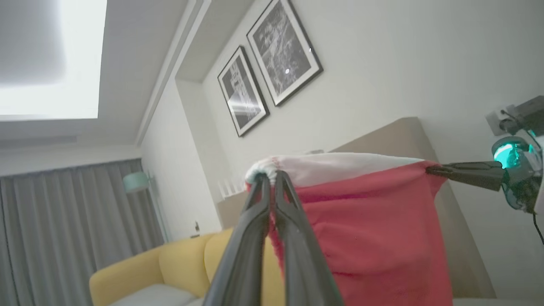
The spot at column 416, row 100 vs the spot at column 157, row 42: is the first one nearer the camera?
yes
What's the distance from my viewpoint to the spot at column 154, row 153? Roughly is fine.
Somewhere near 2.8 m.
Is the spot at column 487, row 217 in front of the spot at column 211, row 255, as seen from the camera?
yes
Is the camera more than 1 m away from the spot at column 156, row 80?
yes
